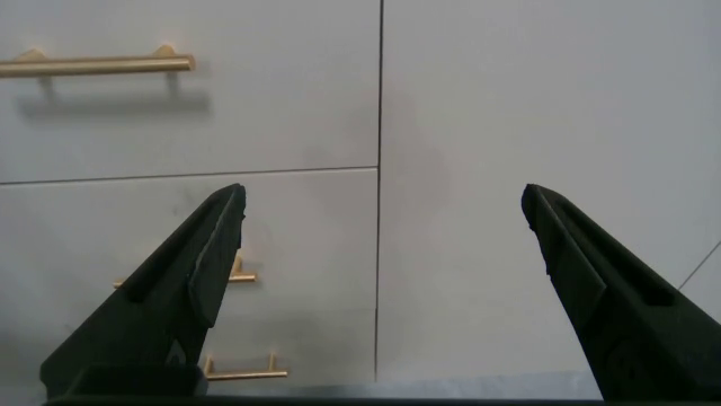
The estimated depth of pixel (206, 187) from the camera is 360 millimetres.
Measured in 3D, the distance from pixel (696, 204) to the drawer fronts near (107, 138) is 605 millimetres.
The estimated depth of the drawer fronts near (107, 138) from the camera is 319 millimetres.
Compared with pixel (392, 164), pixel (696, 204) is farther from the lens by 54 millimetres.
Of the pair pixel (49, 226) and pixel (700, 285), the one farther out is pixel (700, 285).
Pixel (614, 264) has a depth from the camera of 85 millimetres.
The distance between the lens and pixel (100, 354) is 62 millimetres.
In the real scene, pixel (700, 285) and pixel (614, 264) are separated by 617 millimetres, point to point.
